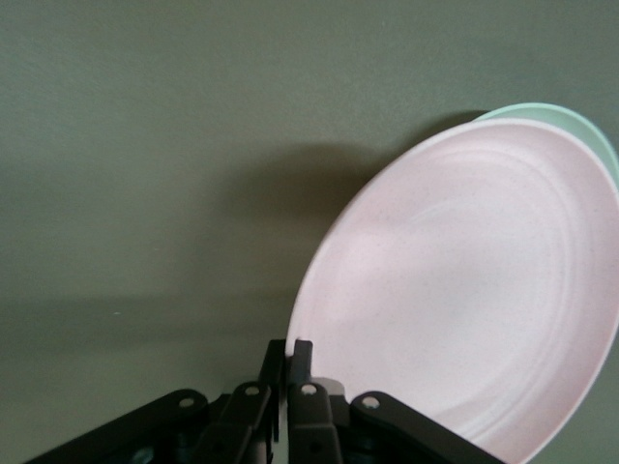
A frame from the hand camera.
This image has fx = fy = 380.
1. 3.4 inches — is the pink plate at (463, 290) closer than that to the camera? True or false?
false
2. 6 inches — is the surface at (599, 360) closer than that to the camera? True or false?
false
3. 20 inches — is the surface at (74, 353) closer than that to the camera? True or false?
true
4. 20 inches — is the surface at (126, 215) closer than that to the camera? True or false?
true
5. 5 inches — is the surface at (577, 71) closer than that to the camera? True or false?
false
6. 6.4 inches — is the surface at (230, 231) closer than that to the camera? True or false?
false
